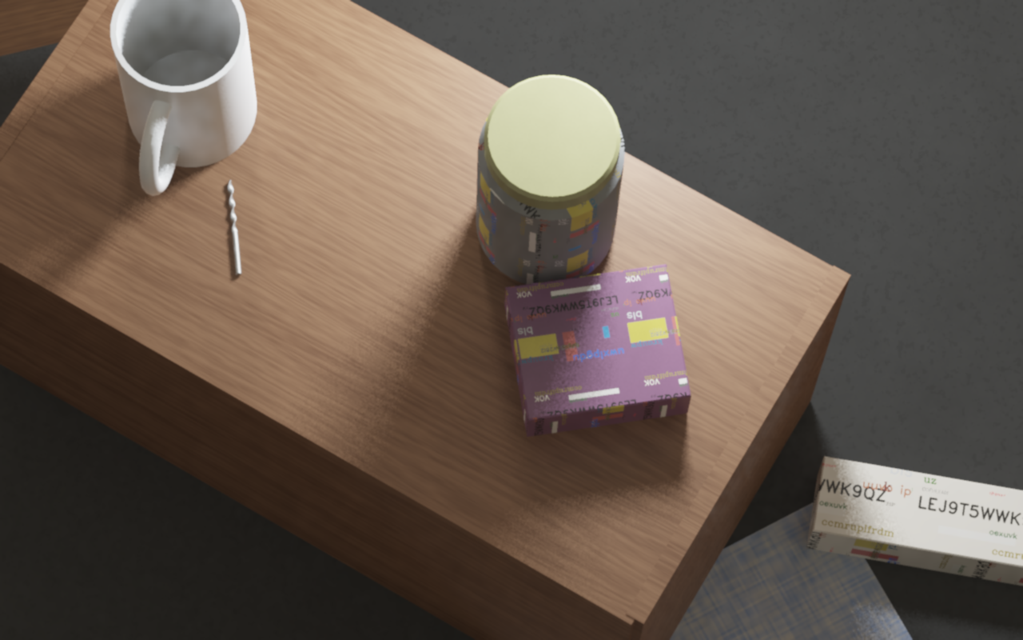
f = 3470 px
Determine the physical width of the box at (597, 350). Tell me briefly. The real-world width of the box at (597, 350) is close to 0.09 m.
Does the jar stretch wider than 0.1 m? no
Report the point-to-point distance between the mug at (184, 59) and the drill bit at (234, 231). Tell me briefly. The mug at (184, 59) and the drill bit at (234, 231) are 0.10 m apart.
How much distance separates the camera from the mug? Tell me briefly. The depth of the mug is 1.89 m.
